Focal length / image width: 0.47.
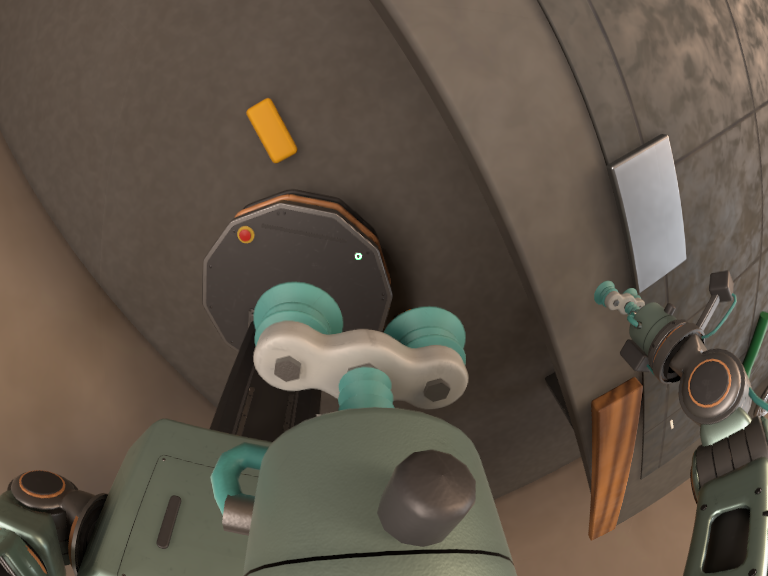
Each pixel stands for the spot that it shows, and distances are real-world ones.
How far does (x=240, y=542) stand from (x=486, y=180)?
46.6 cm

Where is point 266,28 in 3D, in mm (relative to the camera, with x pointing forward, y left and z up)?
(856, 355, 783)

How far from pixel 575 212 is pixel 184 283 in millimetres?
1287

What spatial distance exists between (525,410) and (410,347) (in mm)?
1822

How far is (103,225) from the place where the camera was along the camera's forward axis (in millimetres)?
1075

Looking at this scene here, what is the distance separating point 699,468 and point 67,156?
175.2 cm

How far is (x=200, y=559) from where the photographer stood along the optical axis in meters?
0.257

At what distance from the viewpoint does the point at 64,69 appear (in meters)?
0.775

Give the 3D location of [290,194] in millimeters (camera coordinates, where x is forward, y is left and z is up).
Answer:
(1015, 275, 275)

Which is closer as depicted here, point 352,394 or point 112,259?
point 352,394

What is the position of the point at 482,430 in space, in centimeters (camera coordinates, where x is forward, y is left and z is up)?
(171.8, -50.7, -73.4)

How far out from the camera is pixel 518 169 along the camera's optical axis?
0.358 metres

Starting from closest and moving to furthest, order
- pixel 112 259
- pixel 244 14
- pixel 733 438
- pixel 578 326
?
pixel 733 438, pixel 578 326, pixel 244 14, pixel 112 259

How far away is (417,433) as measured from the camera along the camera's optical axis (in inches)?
2.42

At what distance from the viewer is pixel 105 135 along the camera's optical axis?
0.928m

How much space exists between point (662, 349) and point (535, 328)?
48.31 inches

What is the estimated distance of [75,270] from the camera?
1080mm

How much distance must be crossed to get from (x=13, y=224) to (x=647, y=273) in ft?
5.951

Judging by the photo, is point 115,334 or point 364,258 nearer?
point 364,258

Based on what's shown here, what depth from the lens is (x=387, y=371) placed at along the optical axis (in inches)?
4.32

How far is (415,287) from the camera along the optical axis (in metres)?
1.302

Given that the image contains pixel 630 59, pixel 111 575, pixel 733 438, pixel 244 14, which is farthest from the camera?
pixel 244 14

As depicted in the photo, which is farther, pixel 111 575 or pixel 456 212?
pixel 456 212
